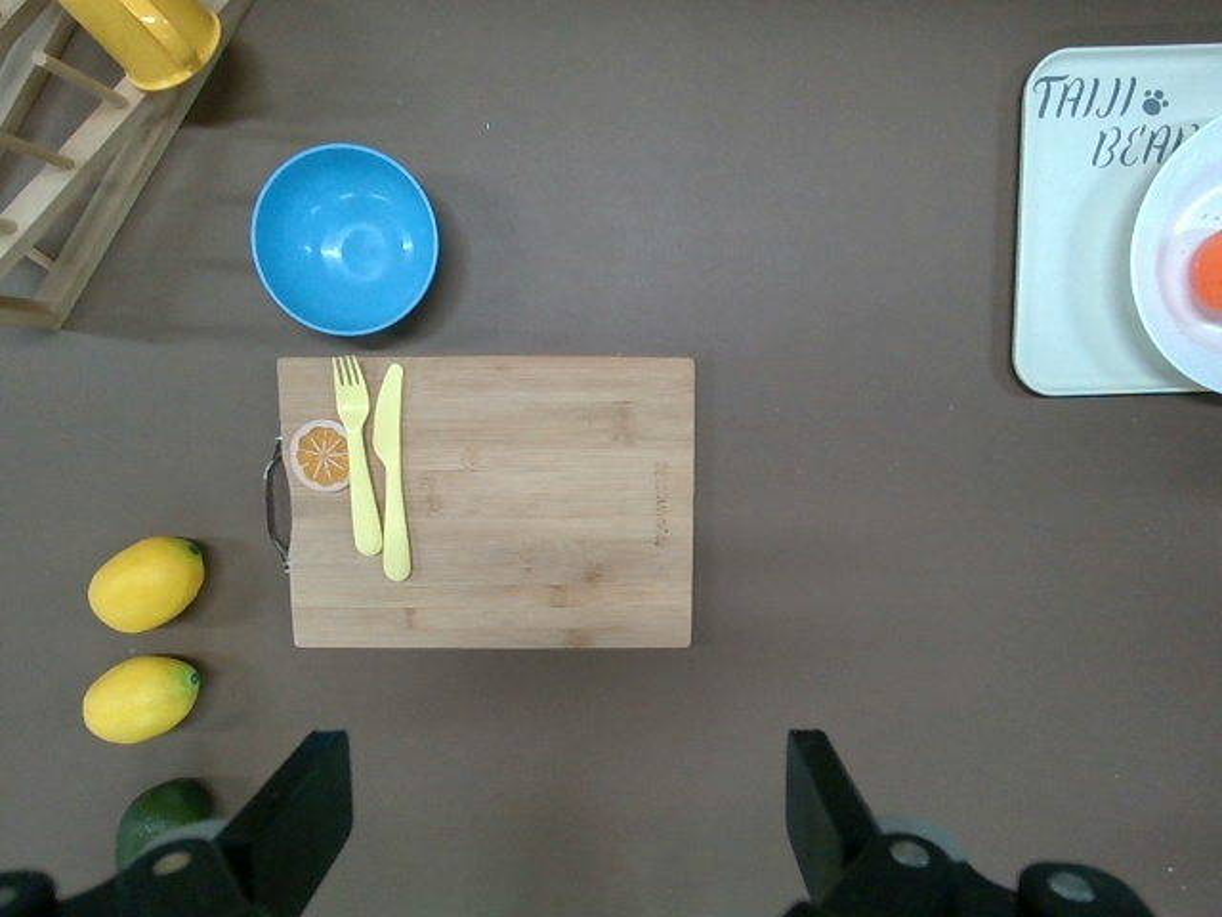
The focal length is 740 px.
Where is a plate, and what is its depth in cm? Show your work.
Pixel: (1180, 205)
Opposite edges: (1176, 151), (1176, 367)
Size in the image = 367 - 151 = 216 px
Actual size ~ 16.8 cm
Distance = focal length * actual size / size in the image = 740 * 16.8 / 216 = 57.6 cm
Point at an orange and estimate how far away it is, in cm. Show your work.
Pixel: (319, 444)
Opposite edges: (318, 421), (318, 490)
Size in the image = 490 - 421 = 69 px
Actual size ~ 5.5 cm
Distance = focal length * actual size / size in the image = 740 * 5.5 / 69 = 59.0 cm
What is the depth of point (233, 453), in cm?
59.5
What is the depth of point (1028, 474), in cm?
60.8
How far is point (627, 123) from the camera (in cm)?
56.8
